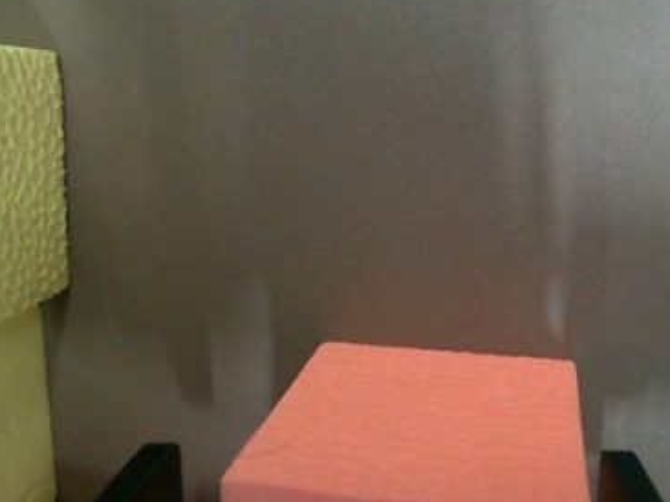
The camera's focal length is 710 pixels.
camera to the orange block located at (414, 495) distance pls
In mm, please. 111 mm
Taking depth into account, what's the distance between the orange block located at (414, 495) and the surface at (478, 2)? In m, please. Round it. 0.10 m
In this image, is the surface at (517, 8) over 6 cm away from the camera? Yes
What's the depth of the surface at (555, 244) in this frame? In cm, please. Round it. 15 cm
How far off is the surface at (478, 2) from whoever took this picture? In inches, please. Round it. 6 in
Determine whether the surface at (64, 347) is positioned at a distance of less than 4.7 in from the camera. No
